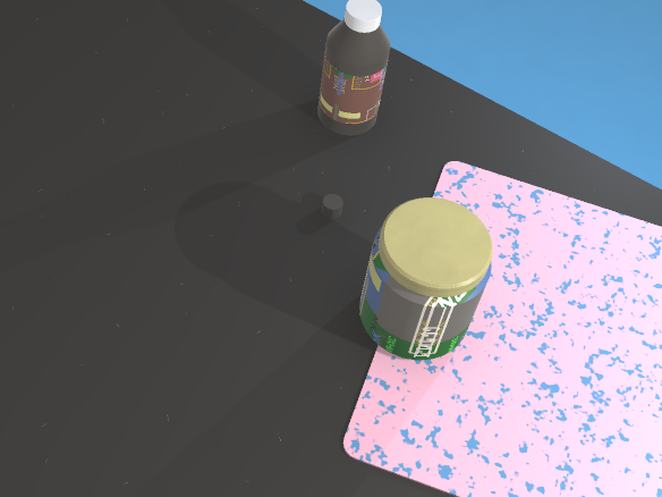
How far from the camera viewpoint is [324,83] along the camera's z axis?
824 mm

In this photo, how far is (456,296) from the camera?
0.653 metres

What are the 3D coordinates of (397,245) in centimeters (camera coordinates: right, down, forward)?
(4.7, -0.2, 65.5)

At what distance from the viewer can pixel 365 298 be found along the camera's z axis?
0.707 metres

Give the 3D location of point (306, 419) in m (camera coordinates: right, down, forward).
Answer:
(-0.018, 0.125, 0.683)

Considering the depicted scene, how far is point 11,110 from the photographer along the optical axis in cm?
83.1

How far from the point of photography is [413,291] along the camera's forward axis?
2.128ft

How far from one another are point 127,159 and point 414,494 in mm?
377

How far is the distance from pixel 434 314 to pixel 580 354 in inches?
5.94

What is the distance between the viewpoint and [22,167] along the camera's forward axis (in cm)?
79.4

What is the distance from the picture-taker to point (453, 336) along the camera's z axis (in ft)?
2.289

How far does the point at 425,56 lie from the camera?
6.126 ft

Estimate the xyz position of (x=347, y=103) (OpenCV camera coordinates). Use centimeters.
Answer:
(1.5, -12.7, 82.2)

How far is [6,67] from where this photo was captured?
2.826 feet
